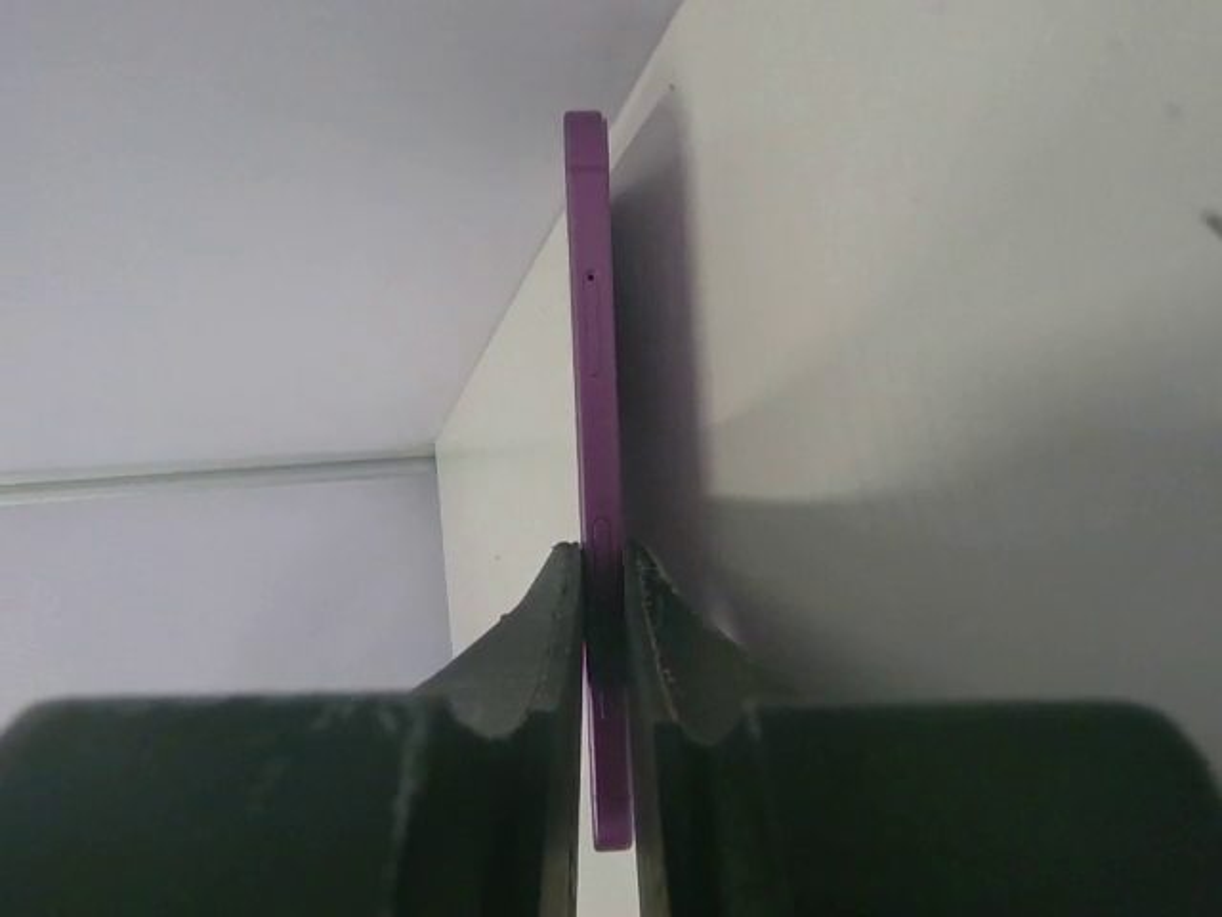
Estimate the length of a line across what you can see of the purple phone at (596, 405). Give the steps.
True size ≈ 14.0 cm
Edge pixels: (585, 112), (614, 849)
Size in pixels = √((614 - 585)² + (849 - 112)²) = 738 px
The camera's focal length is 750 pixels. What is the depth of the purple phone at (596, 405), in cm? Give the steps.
Depth = focal length × true size / size in pixels = 750 × 14.0 / 738 = 14.2 cm
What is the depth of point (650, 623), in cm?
10.0
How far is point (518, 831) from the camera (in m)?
0.054
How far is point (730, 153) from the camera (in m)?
0.128
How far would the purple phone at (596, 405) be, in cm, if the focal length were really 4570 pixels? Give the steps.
Depth = focal length × true size / size in pixels = 4570 × 14.0 / 738 = 86.7 cm
